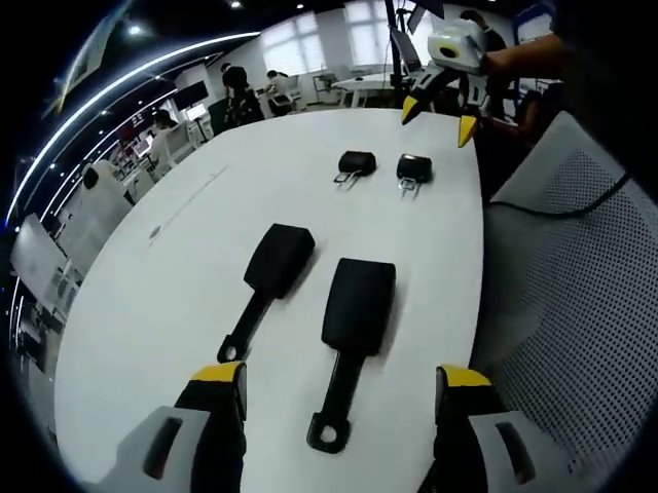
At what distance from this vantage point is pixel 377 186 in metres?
0.29

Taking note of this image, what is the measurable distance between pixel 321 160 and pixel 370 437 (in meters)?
0.41

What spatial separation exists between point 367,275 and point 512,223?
0.18 m

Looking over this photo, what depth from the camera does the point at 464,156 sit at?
1.056ft

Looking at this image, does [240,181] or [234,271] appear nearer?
[234,271]

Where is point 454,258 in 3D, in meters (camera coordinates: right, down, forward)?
(0.116, -0.004, 0.200)

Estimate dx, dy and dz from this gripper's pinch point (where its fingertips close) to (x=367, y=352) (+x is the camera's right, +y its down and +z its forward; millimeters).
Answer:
(16, 7, 32)

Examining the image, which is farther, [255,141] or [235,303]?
[255,141]

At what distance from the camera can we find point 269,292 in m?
0.19

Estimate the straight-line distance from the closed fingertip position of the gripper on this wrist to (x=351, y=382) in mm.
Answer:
45

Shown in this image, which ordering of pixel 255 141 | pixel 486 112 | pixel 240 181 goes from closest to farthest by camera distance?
pixel 486 112, pixel 240 181, pixel 255 141

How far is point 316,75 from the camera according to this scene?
107.25 inches

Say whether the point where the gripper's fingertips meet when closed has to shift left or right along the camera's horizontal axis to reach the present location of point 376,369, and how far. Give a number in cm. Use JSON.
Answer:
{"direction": "right", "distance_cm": 2.4}

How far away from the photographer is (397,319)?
17.5cm

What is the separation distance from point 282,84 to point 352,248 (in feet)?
13.27

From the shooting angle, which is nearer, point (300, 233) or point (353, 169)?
point (300, 233)

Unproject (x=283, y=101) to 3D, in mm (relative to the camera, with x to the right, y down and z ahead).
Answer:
(-985, -2771, 2892)

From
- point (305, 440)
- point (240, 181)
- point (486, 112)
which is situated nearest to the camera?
point (305, 440)

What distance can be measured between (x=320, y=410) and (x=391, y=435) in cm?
5.8

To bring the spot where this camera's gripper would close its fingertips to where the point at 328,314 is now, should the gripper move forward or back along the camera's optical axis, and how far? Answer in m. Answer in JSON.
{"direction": "forward", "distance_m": 0.047}

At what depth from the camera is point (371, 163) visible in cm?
31.2

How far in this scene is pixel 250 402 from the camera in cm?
14.7

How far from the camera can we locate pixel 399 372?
0.15 meters

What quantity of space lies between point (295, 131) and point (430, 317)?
1.929ft

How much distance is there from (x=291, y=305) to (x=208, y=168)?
1.841 feet

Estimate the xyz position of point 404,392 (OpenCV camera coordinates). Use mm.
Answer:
(48, 97, 137)

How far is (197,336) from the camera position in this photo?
7.58 inches
